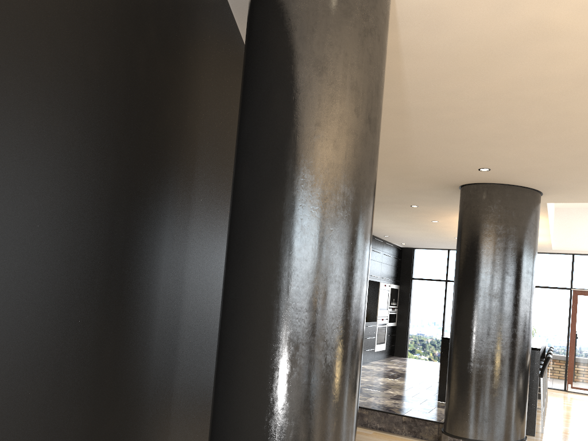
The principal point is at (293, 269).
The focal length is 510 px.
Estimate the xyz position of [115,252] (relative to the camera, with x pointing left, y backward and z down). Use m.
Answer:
(0.47, -1.32, -0.04)

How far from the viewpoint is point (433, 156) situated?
427cm

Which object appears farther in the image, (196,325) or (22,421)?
(196,325)

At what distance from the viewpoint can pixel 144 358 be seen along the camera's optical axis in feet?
5.20

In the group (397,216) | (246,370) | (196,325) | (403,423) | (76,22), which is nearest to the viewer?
(76,22)

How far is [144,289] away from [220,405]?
52 cm

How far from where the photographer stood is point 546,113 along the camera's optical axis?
314 centimetres

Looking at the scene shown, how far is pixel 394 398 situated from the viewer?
666 cm

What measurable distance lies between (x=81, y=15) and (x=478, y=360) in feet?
15.4

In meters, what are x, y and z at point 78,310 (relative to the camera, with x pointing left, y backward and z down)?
(0.49, -1.16, 0.10)

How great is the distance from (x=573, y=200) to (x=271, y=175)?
4.85 meters

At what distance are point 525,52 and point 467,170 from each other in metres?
2.24

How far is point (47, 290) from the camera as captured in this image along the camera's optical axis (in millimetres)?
1031

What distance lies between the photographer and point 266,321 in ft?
5.53

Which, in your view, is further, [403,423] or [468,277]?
[403,423]

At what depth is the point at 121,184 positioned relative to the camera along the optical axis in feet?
4.35

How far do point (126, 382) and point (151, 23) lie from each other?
1.02 metres

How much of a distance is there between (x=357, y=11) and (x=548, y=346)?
10.1 metres

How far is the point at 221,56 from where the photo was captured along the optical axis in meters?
2.17

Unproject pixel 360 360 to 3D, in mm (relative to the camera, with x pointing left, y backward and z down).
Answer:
(-244, -1852, 333)

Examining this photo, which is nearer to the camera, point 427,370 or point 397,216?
point 397,216

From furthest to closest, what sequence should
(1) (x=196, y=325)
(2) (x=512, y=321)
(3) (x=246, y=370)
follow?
(2) (x=512, y=321), (1) (x=196, y=325), (3) (x=246, y=370)

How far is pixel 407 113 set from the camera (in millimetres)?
3354
